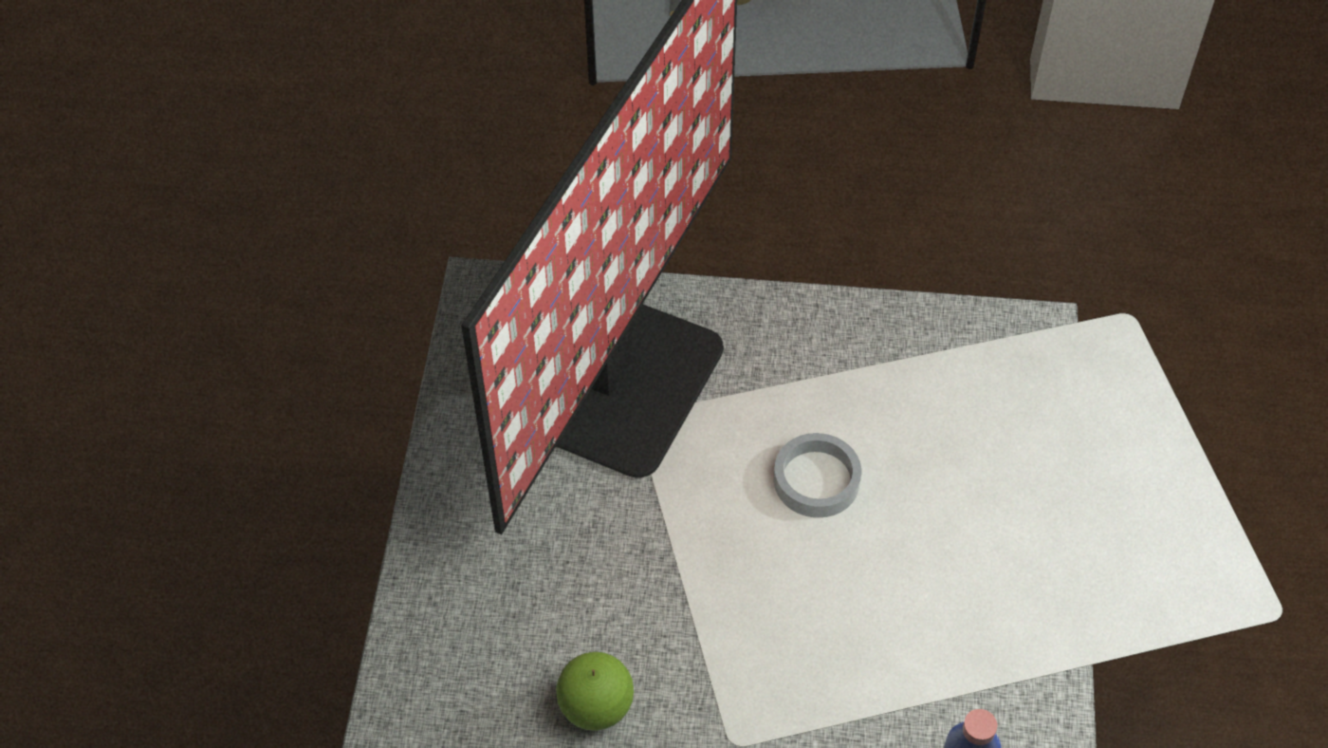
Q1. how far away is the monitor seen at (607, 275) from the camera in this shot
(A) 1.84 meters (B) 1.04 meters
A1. A

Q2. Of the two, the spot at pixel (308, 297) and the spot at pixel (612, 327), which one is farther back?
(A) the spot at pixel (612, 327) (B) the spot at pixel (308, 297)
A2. B

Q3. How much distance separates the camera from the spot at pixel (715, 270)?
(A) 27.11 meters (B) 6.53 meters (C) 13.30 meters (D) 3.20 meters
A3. D

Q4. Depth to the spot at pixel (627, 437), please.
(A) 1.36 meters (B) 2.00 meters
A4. B

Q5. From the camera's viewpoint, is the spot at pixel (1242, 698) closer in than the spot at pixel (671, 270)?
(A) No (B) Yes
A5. B

